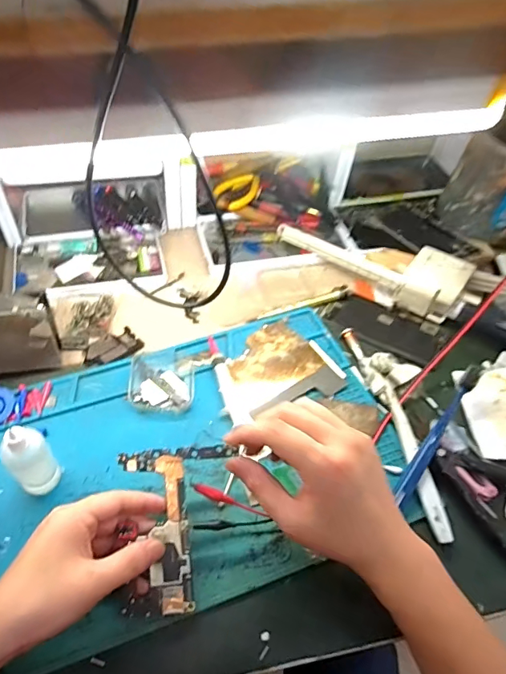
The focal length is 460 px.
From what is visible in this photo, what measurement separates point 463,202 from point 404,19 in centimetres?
35.3

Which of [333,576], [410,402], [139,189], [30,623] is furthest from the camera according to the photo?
[139,189]

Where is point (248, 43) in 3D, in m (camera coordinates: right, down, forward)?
(-0.006, -0.176, 0.301)

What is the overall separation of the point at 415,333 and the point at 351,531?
0.991ft

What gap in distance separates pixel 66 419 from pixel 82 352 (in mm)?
85

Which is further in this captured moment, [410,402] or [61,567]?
[410,402]

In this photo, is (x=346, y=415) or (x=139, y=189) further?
(x=139, y=189)

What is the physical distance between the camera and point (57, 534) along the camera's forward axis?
0.284 m

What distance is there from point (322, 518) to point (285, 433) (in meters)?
0.060

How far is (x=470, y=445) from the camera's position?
45.1cm

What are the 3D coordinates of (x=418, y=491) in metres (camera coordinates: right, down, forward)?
(0.141, 0.137, 0.407)

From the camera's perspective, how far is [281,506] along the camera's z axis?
310 millimetres

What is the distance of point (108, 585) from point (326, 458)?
0.172 meters

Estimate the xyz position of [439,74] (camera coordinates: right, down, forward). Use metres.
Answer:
(0.125, -0.177, 0.353)

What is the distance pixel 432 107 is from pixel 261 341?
0.246m

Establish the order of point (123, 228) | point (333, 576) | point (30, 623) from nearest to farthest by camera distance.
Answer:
1. point (30, 623)
2. point (333, 576)
3. point (123, 228)

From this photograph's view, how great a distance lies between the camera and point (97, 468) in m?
0.391

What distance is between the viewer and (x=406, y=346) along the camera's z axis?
1.747ft

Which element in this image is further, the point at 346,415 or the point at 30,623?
the point at 346,415

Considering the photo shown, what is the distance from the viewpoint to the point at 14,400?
0.413 meters

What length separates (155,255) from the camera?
575mm

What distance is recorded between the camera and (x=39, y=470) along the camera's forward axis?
34.7cm

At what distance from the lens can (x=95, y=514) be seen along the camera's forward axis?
30.6 cm
